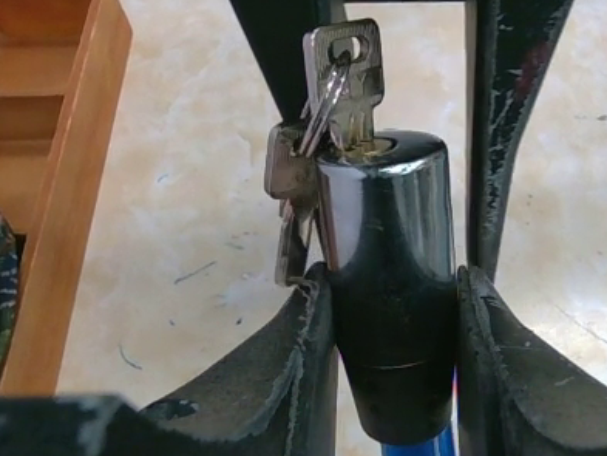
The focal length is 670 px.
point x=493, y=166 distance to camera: 133mm
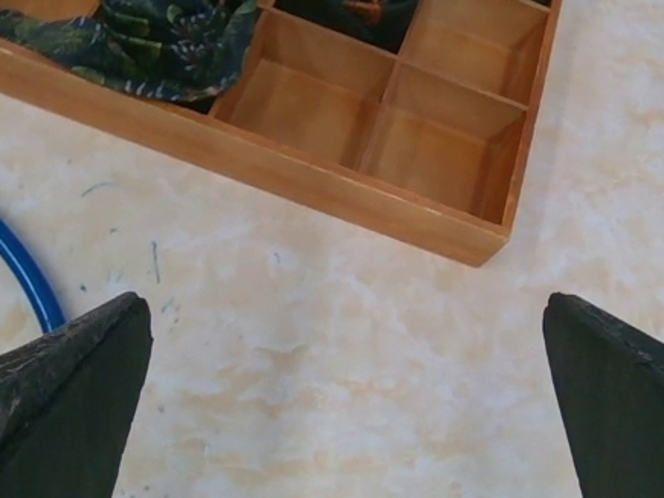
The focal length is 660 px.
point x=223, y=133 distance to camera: 349mm
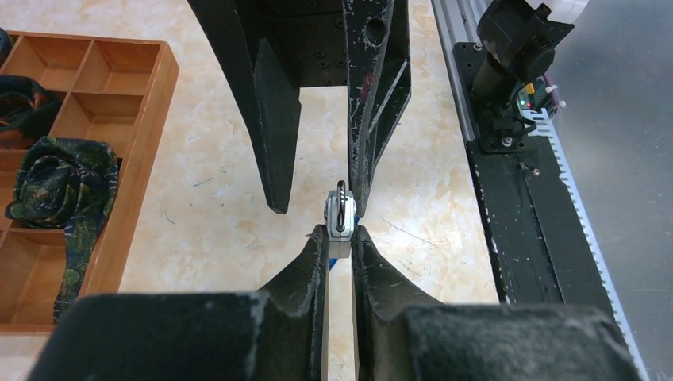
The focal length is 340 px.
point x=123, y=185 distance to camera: 346mm
